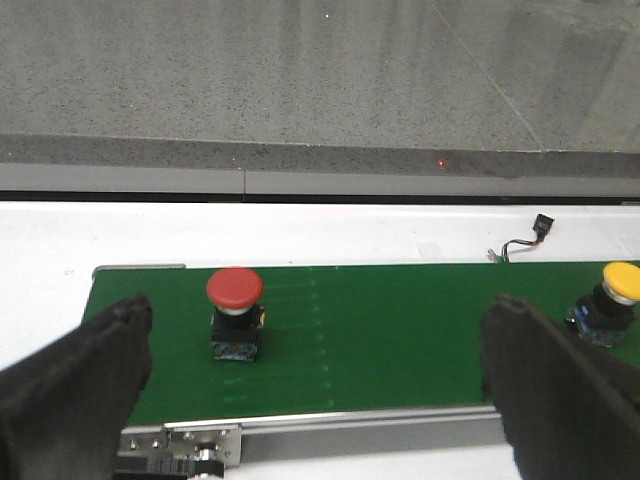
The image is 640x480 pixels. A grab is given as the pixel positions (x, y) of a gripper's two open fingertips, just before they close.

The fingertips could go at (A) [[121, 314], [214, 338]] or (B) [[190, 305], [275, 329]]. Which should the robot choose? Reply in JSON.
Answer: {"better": "B", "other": "slips"}

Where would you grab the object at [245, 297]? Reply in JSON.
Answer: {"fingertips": [[194, 314], [277, 309]]}

